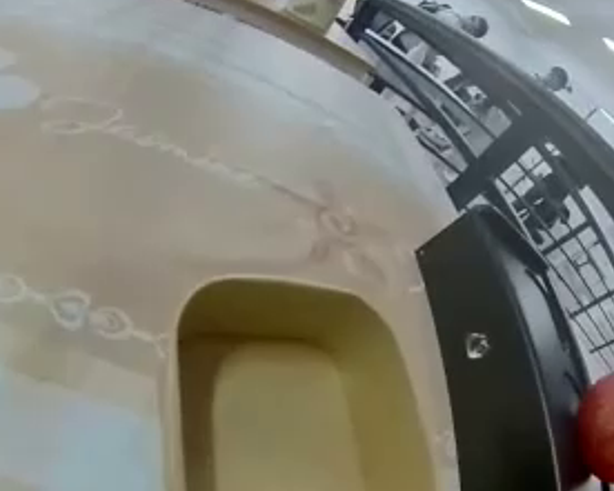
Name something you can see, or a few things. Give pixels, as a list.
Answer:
- black box [503,367]

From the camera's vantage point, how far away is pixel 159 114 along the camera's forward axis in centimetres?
26.4

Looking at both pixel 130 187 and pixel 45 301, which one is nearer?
pixel 45 301

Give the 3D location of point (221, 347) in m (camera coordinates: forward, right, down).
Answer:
(0.139, -0.036, 0.044)

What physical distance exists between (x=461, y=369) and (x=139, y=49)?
0.432 meters

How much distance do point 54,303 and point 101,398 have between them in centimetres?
5.0

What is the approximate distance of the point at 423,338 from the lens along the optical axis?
269 mm

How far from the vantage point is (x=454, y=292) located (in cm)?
29.1

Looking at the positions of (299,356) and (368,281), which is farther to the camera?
(368,281)

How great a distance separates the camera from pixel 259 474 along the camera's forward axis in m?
0.124

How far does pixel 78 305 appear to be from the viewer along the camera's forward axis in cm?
12.4

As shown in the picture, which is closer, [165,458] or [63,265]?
[165,458]

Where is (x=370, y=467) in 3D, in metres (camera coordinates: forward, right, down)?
(0.147, 0.038, 0.103)

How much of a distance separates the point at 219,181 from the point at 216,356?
14.3 centimetres

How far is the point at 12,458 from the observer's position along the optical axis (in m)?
0.069

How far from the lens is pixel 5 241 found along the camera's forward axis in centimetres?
12.1

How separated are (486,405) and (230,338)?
7.46 inches

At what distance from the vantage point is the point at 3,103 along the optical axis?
18.3 centimetres
